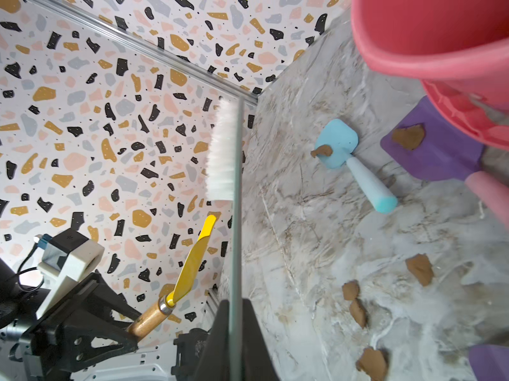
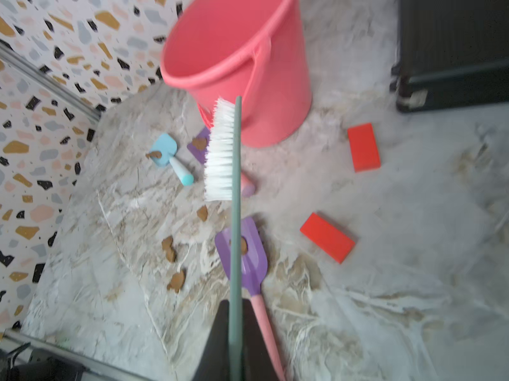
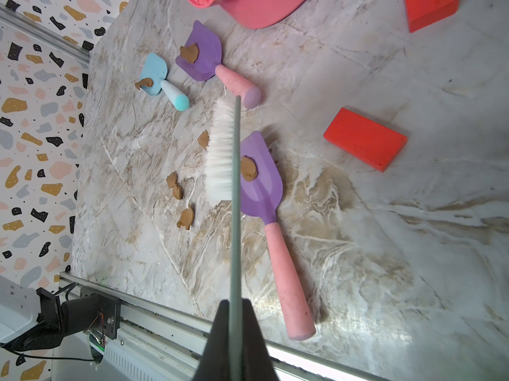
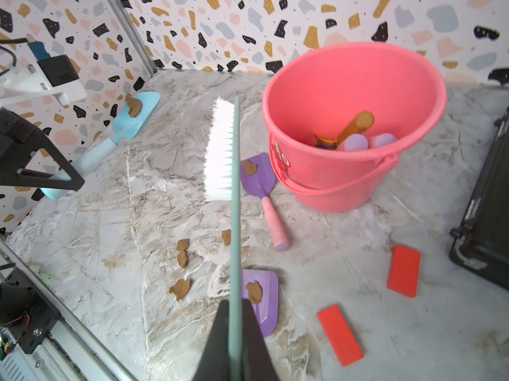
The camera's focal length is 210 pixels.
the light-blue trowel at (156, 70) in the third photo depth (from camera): 416 mm
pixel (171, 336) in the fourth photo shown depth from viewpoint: 336 mm
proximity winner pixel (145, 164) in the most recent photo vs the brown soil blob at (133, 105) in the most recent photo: the brown soil blob at (133, 105) in the most recent photo
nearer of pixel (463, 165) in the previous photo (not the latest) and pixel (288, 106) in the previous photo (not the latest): pixel (463, 165) in the previous photo (not the latest)
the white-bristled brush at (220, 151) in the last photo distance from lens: 120 mm
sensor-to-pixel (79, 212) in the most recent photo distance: 507 mm
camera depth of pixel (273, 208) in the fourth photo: 398 mm
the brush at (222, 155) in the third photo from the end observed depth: 117 mm
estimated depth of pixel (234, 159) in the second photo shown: 110 mm
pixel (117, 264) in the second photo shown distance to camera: 441 mm
